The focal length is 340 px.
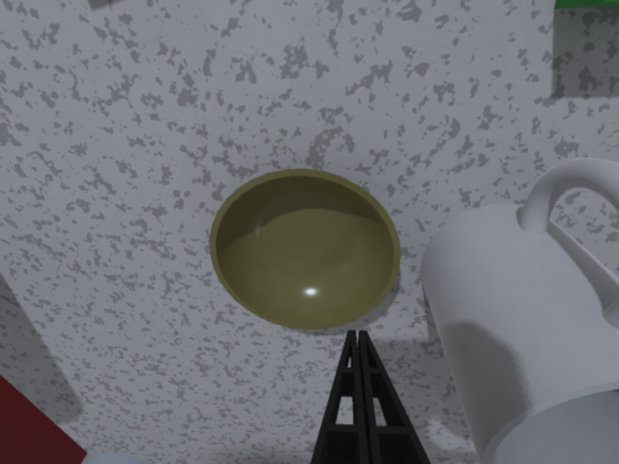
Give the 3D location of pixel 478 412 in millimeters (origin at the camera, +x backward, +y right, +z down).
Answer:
(-107, 52, 56)

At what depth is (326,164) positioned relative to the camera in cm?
16.2

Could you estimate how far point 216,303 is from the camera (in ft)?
0.69

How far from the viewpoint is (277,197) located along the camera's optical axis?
0.17 m

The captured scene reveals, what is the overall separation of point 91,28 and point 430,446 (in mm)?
336

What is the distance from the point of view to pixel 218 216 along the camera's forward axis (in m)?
0.15

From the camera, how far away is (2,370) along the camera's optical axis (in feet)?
0.88

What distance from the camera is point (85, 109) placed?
0.522ft

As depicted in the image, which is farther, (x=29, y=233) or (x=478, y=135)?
(x=29, y=233)

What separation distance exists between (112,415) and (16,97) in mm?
250

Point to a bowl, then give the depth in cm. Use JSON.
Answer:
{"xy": [305, 248], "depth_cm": 18.2}

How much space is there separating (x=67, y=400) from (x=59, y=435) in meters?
2.02

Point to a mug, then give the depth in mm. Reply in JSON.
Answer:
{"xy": [530, 325], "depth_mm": 104}

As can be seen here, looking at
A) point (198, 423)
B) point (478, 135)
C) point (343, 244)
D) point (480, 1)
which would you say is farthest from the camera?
point (198, 423)

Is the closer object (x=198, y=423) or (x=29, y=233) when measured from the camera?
(x=29, y=233)

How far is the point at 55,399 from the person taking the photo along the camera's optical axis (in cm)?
28.0

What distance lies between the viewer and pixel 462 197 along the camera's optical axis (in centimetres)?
16.4

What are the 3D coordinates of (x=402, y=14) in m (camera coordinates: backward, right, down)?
(-0.130, 0.035, -0.083)

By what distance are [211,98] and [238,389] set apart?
0.20 metres
